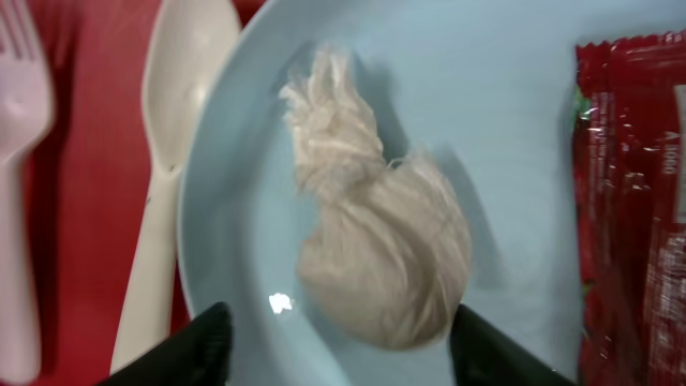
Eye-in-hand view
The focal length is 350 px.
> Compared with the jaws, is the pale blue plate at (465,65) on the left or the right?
right
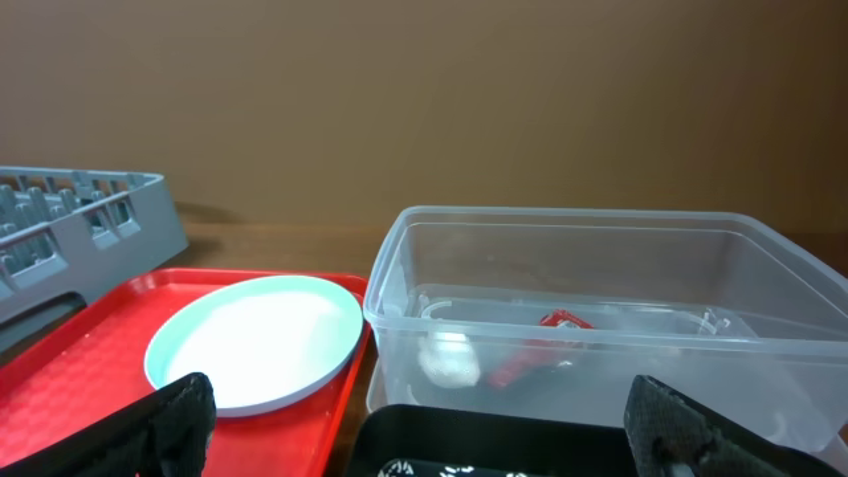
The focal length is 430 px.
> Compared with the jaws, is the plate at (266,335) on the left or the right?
left
